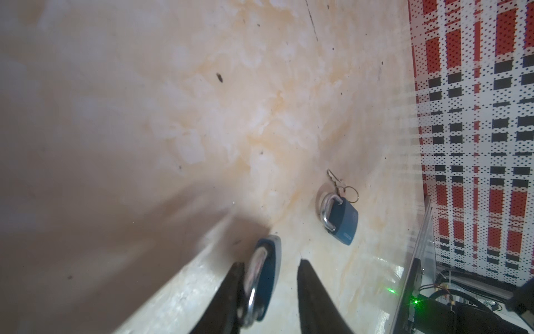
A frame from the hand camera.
Edge to edge, the dark blue padlock at (338,215) spans 3.6 cm.
From the viewpoint of this photo, the dark blue padlock at (338,215) is 18.7 cm away.
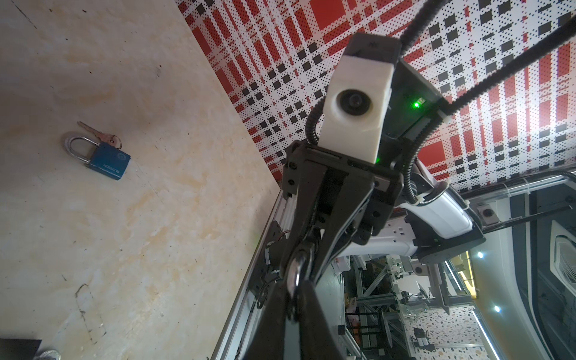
Edge to edge, the padlock spans 3.3 cm.
From the viewpoint of this photo, the key at (111,139) is 27.9 cm away.
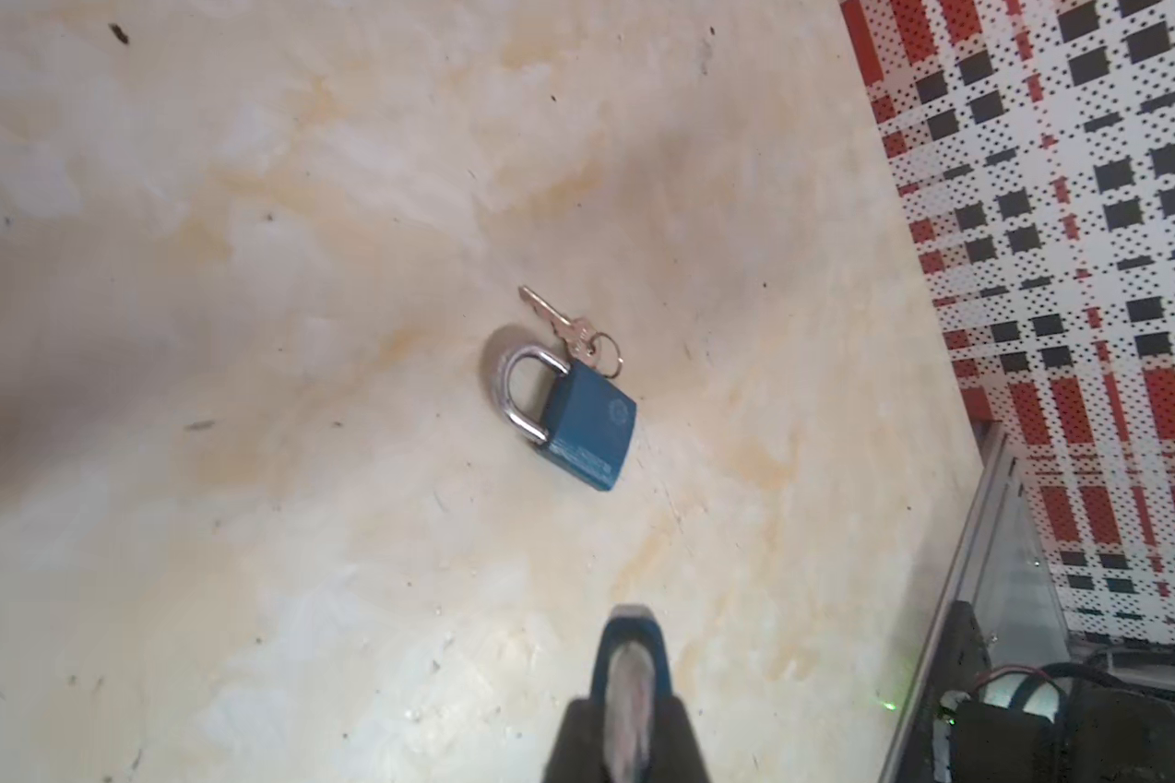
From the viewpoint of this photo, the dark blue padlock is 23.2 cm away.
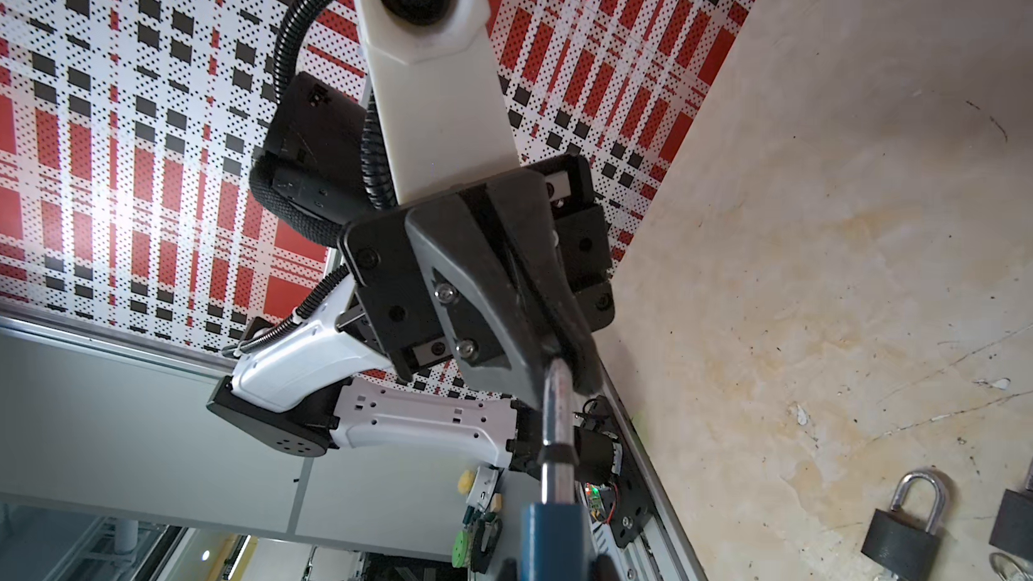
From the viewpoint of this photo, the black padlock at (897,544) is 24.8 cm away.
